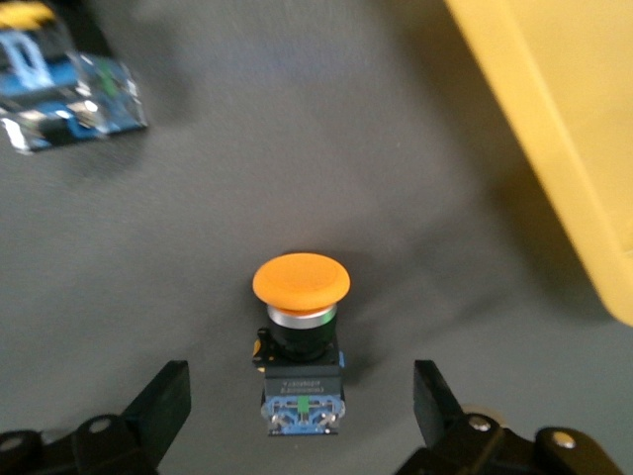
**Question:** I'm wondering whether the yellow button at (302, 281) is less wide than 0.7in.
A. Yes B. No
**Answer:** B

